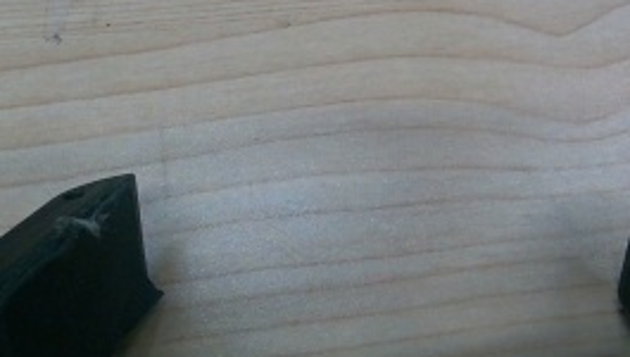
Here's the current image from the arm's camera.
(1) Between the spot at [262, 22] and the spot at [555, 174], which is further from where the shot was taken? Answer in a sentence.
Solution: Between the spot at [555, 174] and the spot at [262, 22], the greater distance from the camera belongs to the spot at [262, 22].
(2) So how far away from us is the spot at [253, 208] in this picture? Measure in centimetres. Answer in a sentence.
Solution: The distance between the lens and the spot at [253, 208] is 10.7 centimeters.
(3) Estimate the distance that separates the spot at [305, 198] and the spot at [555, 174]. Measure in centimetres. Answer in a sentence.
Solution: The vector from the spot at [305, 198] to the spot at [555, 174] has a length of 5.3 centimeters.
